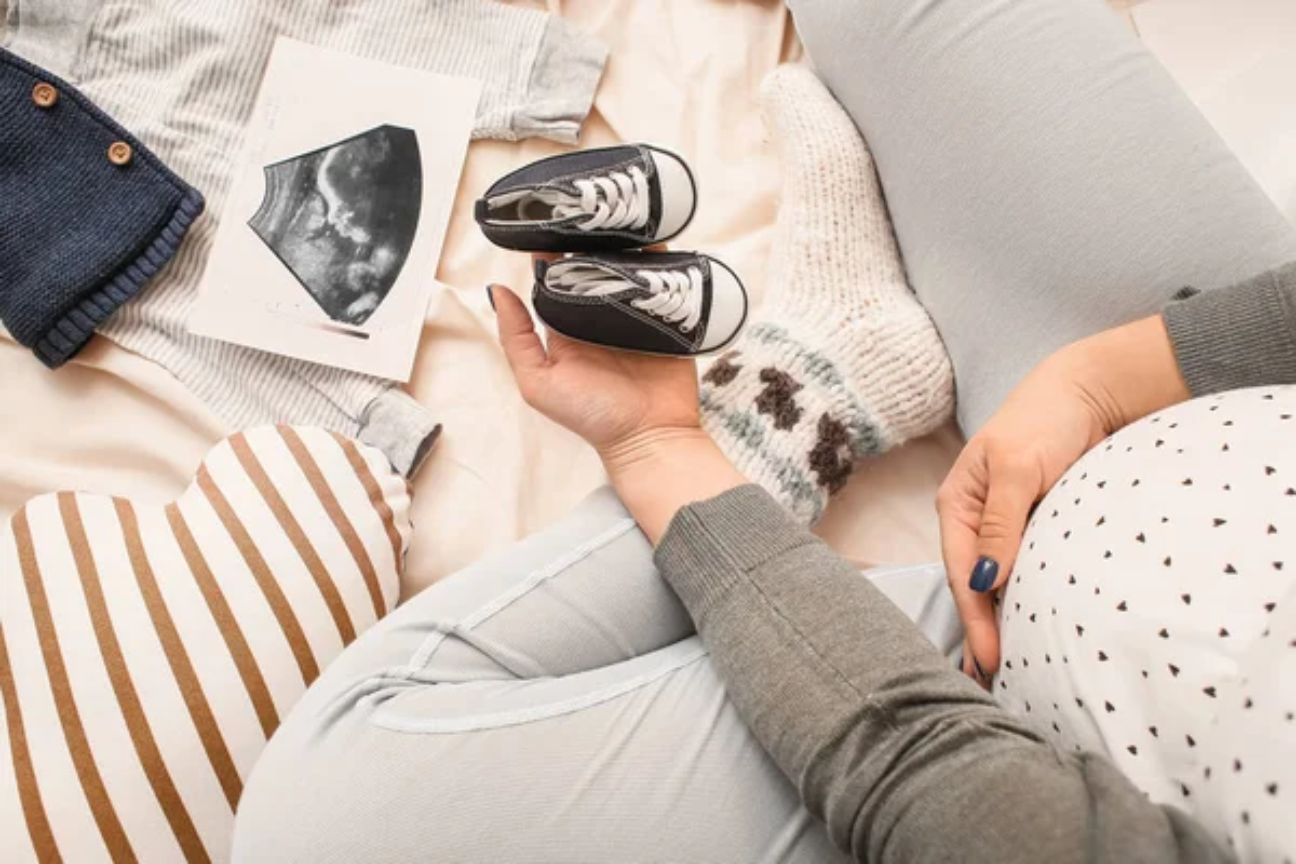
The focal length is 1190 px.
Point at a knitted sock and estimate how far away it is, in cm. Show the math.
Location: (824, 320)
Edge pixels: (815, 519), (828, 91)
Size in the image = sqrt((828 - 815)^2 + (519 - 91)^2) = 428 px
True size: about 23.6 cm
Depth = focal length * true size / size in the image = 1190 * 23.6 / 428 = 65.6 cm
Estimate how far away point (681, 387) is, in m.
0.64
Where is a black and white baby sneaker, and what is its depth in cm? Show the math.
Location: (590, 201)
Edge pixels: (476, 214), (696, 189)
Size in the image = sqrt((696 - 476)^2 + (214 - 189)^2) = 221 px
True size: about 11.1 cm
Depth = focal length * true size / size in the image = 1190 * 11.1 / 221 = 59.8 cm
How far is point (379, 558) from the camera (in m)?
0.63
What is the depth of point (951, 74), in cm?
64.4
